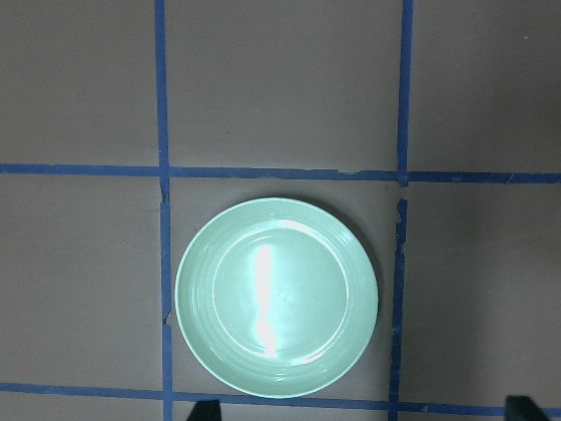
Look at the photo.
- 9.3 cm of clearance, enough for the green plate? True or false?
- False.
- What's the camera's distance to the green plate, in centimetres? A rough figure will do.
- About 48 cm.
